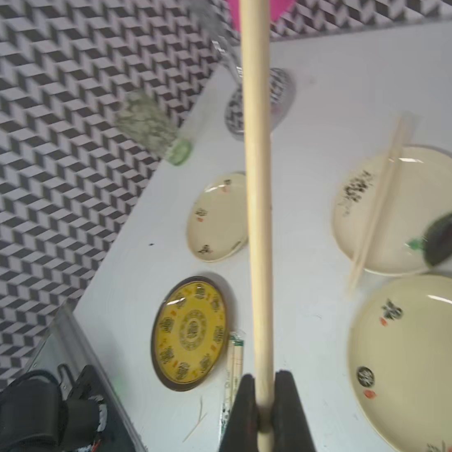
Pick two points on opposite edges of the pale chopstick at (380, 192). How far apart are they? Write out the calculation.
Real size ≈ 24.4 cm
Edges: (346, 290), (409, 113)
Apparent size = √((409 − 346)² + (290 − 113)²) = 188 px
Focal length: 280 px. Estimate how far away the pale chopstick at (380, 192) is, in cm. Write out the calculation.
Distance from the camera = focal length × real size / apparent size = 280 × 24.4 / 188 = 36.3 cm
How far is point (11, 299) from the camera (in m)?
0.578
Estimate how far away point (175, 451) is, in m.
0.356
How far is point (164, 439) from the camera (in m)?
0.370
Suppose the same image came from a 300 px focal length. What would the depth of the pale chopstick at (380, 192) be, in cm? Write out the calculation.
Distance from the camera = focal length × real size / apparent size = 300 × 24.4 / 188 = 38.9 cm
